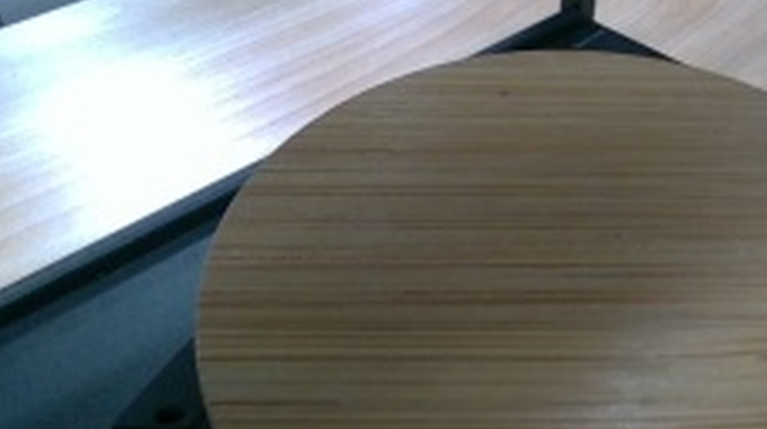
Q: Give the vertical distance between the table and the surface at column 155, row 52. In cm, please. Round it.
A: Its height is 0 cm.
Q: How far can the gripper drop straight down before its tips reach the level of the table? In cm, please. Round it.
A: I'd estimate 7 cm.
